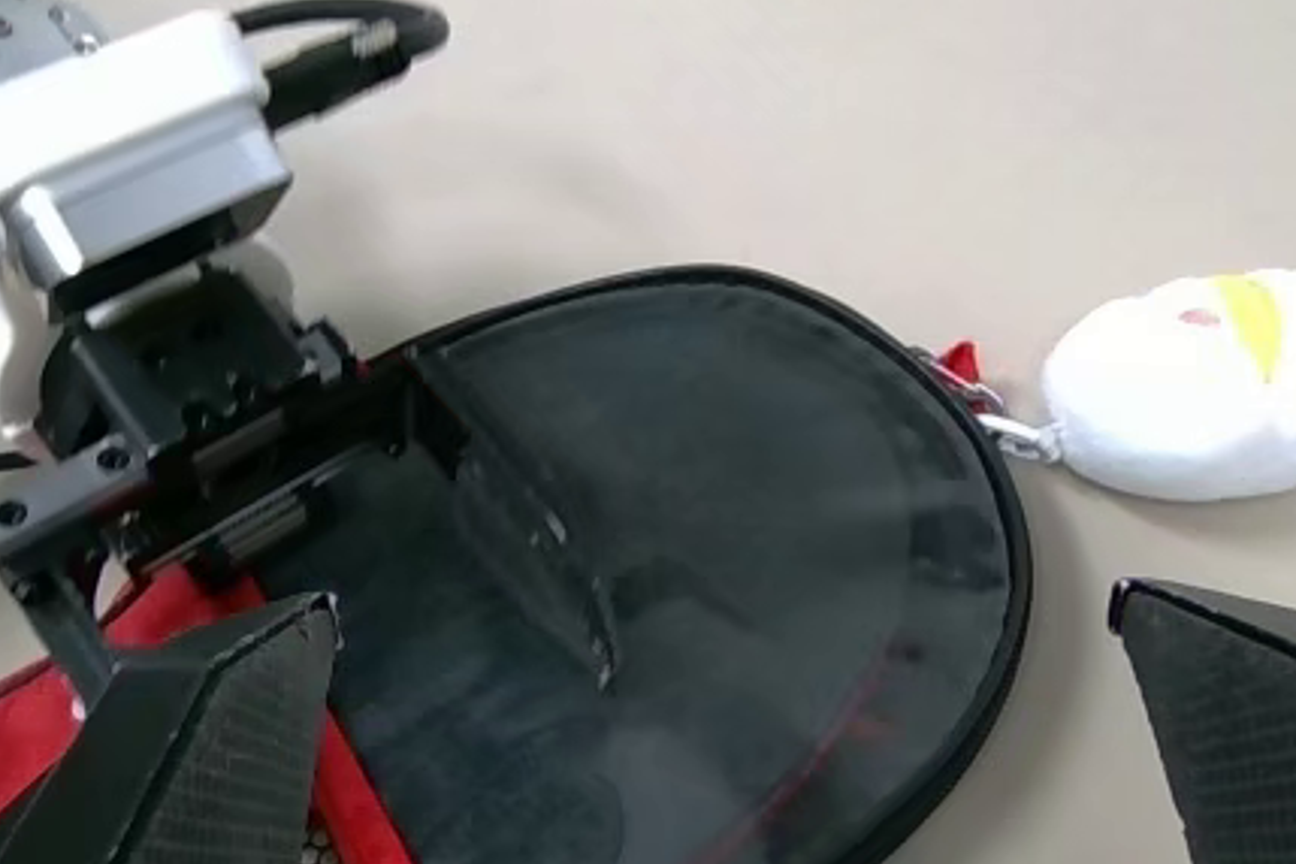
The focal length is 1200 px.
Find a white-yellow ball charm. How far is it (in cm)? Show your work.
Pixel: (1231, 379)
Edge pixels: (1210, 278), (1236, 497)
Apparent span = sqrt((1236 - 1210)^2 + (497 - 278)^2) = 221 px
Actual span: about 4.8 cm
Distance from the camera = focal length * actual span / apparent span = 1200 * 4.8 / 221 = 26.1 cm
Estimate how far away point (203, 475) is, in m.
0.22
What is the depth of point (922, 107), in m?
0.38
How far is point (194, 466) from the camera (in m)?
0.22
